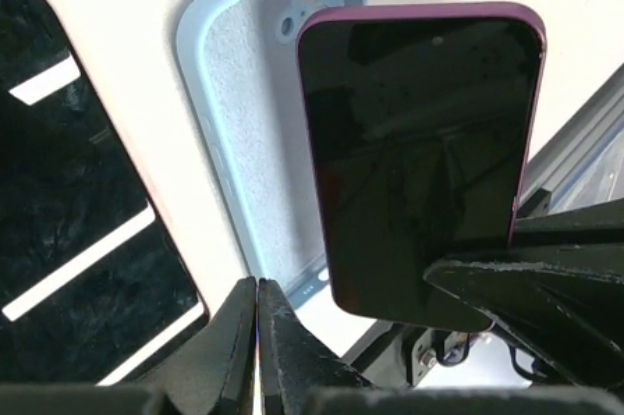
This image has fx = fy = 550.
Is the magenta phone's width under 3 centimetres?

no

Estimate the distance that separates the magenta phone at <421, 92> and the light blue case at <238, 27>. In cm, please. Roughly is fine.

It comes to 6 centimetres.

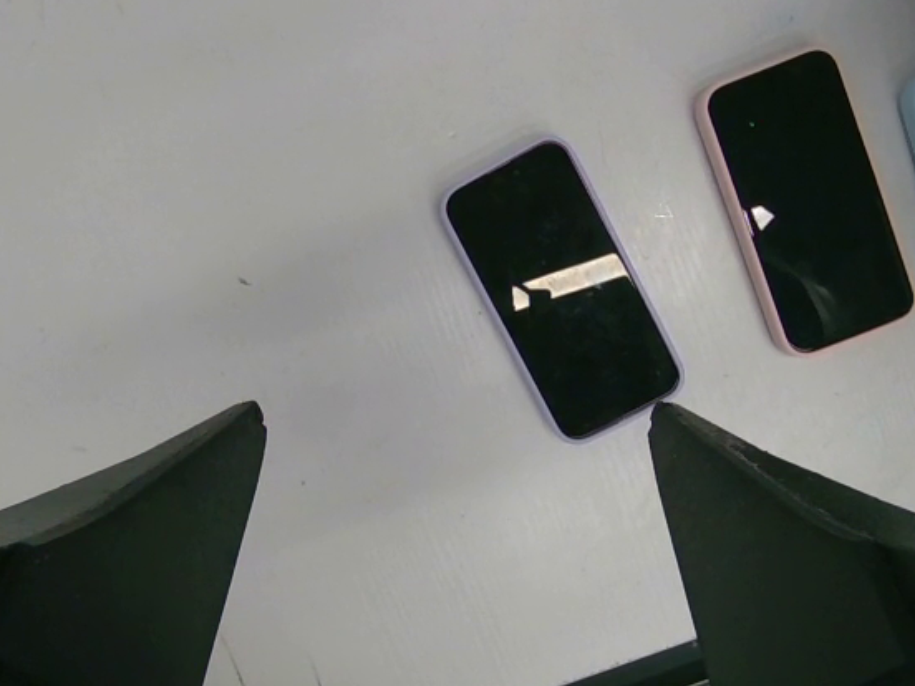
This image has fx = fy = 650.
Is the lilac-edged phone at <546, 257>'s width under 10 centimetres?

yes

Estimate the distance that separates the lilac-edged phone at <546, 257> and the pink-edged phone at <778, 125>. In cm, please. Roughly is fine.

It comes to 14 centimetres.

